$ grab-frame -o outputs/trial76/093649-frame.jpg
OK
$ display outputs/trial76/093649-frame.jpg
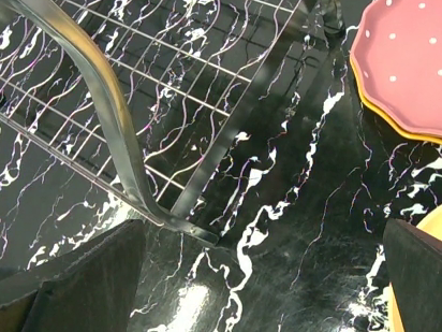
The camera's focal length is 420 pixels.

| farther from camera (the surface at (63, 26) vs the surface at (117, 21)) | The surface at (117, 21). |
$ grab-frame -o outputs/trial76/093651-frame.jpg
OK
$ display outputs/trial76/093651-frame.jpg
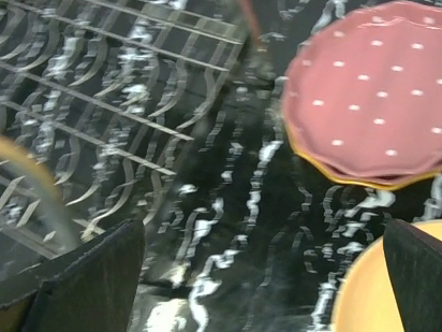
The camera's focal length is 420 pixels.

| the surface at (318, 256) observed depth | 407 millimetres. |
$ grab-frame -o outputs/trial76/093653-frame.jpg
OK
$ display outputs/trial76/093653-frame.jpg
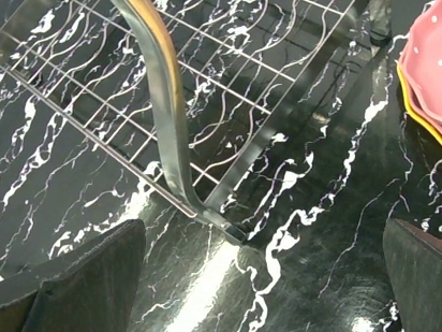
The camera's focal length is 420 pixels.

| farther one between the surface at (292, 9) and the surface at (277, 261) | The surface at (292, 9). |
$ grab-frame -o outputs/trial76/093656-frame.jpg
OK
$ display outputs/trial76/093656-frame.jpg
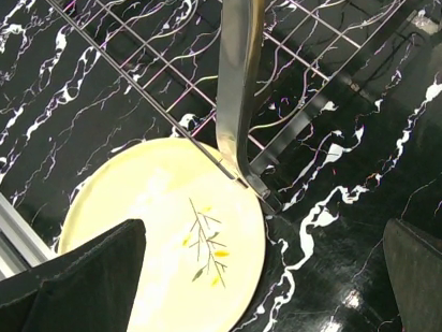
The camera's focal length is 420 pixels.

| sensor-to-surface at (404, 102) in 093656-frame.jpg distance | 375 millimetres. |
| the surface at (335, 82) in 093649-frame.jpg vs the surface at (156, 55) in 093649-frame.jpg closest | The surface at (335, 82) in 093649-frame.jpg. |
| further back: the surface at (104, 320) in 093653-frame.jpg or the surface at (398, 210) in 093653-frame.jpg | The surface at (398, 210) in 093653-frame.jpg. |
